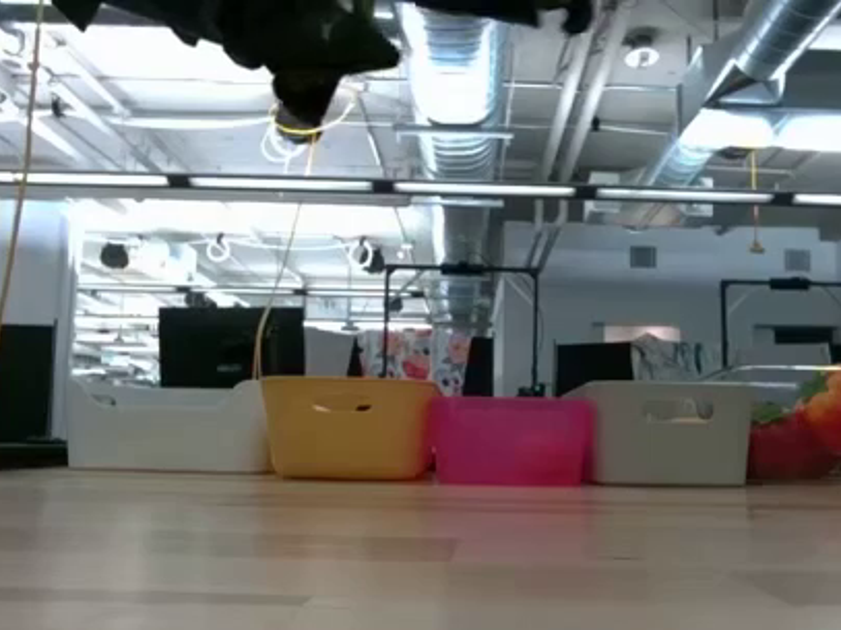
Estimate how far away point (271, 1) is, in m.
0.370
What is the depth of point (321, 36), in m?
0.379
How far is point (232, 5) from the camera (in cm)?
37.3
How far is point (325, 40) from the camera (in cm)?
37.9
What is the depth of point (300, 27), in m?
0.377
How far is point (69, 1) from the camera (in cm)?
40.9
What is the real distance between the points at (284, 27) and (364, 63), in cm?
4.7
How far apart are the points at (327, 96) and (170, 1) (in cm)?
11.8
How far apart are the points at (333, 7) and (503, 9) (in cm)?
9.9
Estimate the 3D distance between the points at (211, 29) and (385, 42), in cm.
10.2
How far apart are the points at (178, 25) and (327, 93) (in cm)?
10.6
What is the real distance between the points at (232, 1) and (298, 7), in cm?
3.5
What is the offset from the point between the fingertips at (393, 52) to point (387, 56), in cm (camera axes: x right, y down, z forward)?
-0.3, 0.4, -0.4
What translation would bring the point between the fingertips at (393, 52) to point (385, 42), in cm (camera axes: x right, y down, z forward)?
-0.4, -0.3, -0.5
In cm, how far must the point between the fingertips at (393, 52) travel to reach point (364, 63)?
1.8
